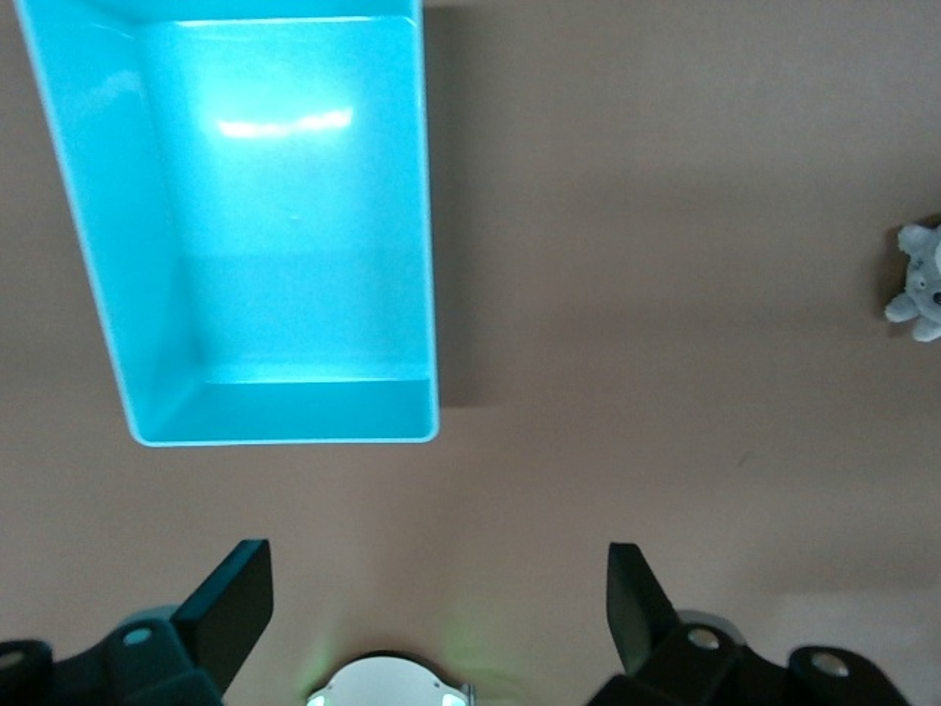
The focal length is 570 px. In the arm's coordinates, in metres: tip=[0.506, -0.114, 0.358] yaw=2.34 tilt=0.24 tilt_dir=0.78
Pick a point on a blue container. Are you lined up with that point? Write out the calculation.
Blue container: at (240, 138)
Going straight down, the gripper lands at: (461, 298)
Gap right in the image ≈ -0.177 m
Gap up in the image ≈ 0.136 m
Image right, in the arm's axes = (cos(yaw), sin(yaw)) = (cos(2.34), sin(2.34)) = (-0.696, 0.718)
Image up, in the arm's axes = (-sin(yaw), cos(yaw)) = (-0.718, -0.696)
Move = gap right * image right + gap up * image up = -0.177 * (-0.696, 0.718) + 0.136 * (-0.718, -0.696) = (0.026, -0.222) m
Target = tip + move = (0.506, -0.114) + (0.026, -0.222) = (0.532, -0.336) m
Length of the move = sqrt(0.026^2 + (-0.222)^2) = 0.224 m
Lined up (within 0.02 m)? 0.224 >= 0.02, so no
